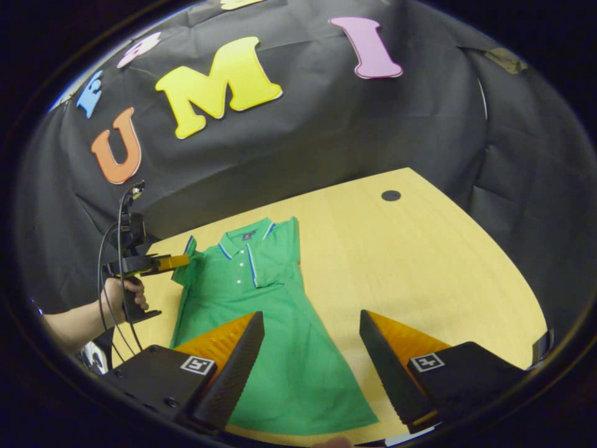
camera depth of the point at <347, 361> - 22.0 centimeters
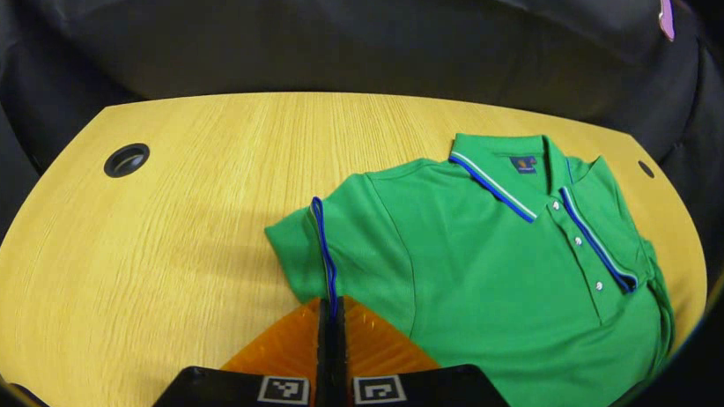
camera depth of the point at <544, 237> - 20.0 centimeters
